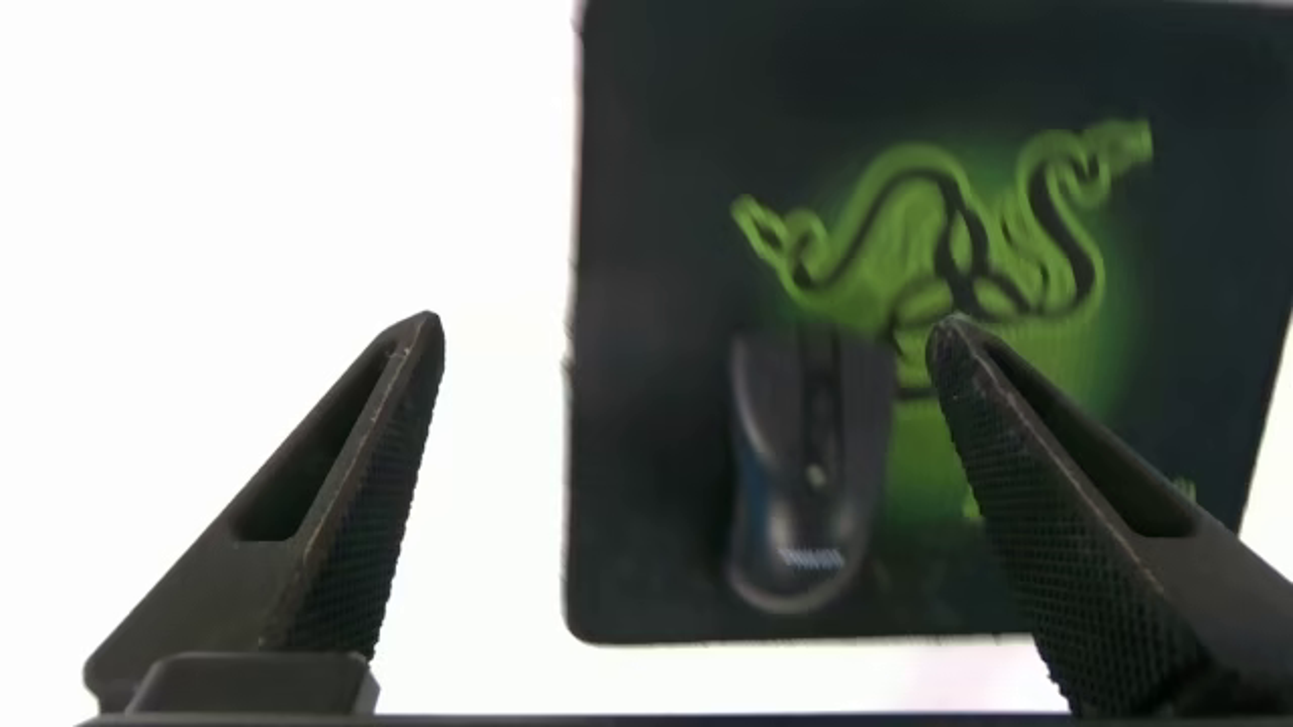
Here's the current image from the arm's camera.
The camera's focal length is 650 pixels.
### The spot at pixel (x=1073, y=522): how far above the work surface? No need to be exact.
10 centimeters

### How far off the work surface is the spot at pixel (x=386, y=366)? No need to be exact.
7 centimeters

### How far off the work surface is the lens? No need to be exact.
17 centimeters

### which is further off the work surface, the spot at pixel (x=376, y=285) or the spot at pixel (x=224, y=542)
The spot at pixel (x=224, y=542)

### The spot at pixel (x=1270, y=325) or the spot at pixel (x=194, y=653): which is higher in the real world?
The spot at pixel (x=194, y=653)

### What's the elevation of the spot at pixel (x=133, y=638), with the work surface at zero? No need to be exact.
11 centimeters

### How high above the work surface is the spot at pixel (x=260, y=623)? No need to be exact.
11 centimeters

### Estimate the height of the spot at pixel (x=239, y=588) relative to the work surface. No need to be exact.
11 centimeters

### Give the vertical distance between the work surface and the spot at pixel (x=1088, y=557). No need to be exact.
10 centimeters

